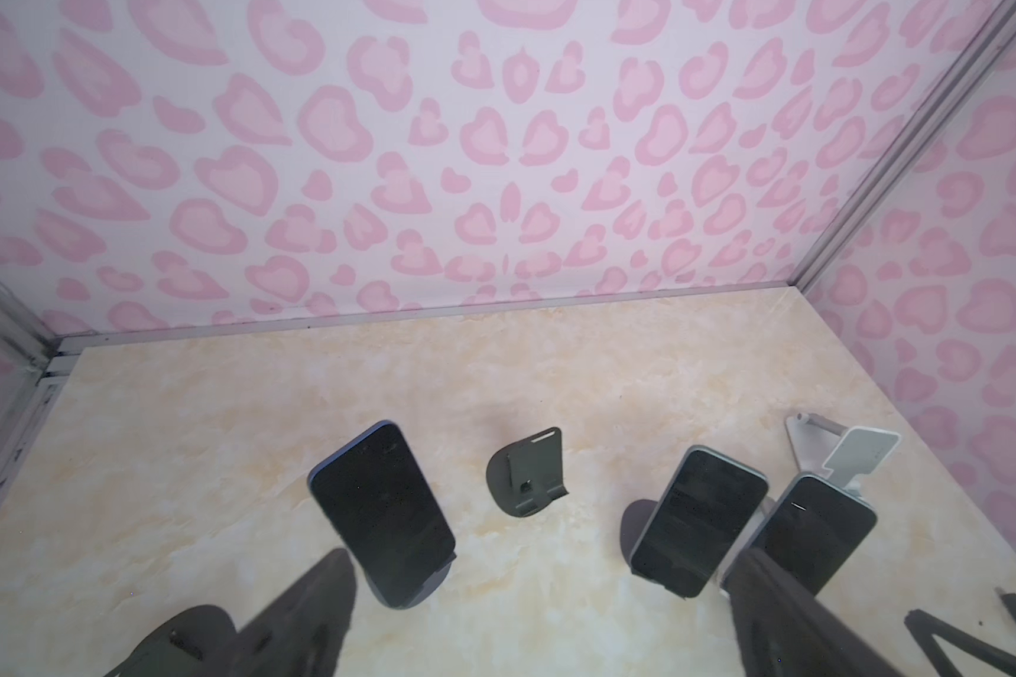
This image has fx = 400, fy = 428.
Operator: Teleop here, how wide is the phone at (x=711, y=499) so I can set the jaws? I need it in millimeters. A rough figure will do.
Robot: 73mm
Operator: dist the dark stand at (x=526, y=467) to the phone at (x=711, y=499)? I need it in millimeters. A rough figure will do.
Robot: 173mm
